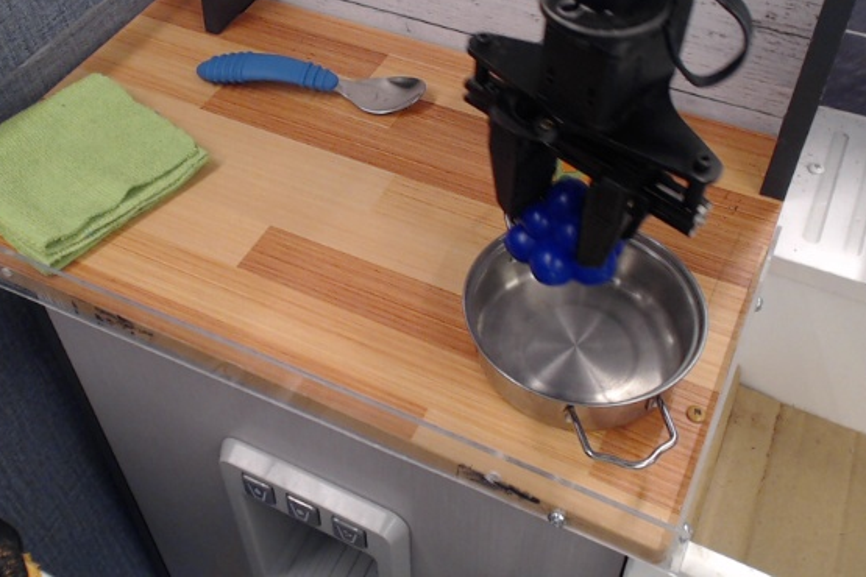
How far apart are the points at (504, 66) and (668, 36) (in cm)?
5.8
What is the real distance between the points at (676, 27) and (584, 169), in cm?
5.9
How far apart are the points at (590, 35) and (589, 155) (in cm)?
6.2
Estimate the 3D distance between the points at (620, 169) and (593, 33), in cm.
6.4
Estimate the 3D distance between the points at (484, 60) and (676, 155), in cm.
7.8
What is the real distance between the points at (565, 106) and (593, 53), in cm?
2.8
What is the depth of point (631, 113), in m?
0.321
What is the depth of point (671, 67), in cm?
33.0
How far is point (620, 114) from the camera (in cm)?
31.6
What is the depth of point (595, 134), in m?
0.316
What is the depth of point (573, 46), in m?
0.299
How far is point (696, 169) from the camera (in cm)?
30.2
